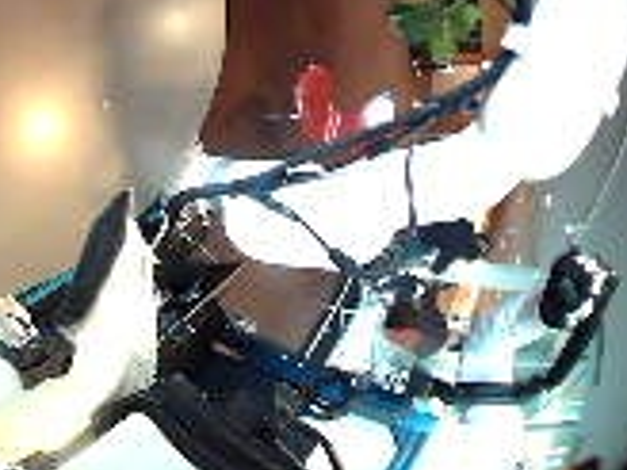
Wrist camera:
- closer one (point (x=55, y=74), point (x=162, y=59)): Point (x=55, y=74)
- point (x=82, y=40)/point (x=204, y=66) farther from lens: Point (x=204, y=66)
- line length point (x=162, y=59) to point (x=55, y=74): 6.9 in
- camera-nearest of point (x=1, y=269) and point (x=17, y=112): Point (x=17, y=112)
